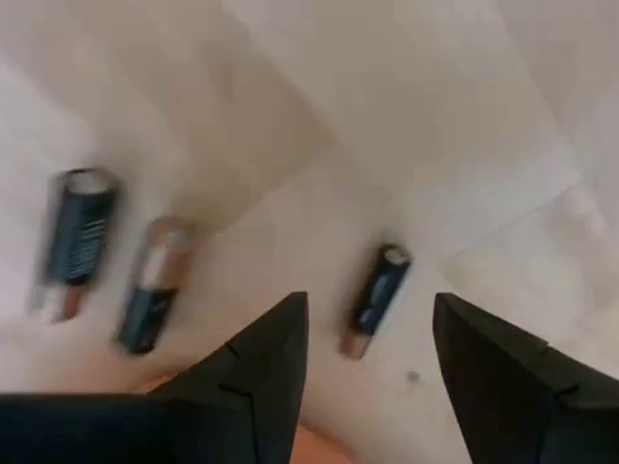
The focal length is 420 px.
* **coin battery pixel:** not in the image
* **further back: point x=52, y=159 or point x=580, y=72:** point x=52, y=159
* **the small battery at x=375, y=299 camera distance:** 12.9 cm
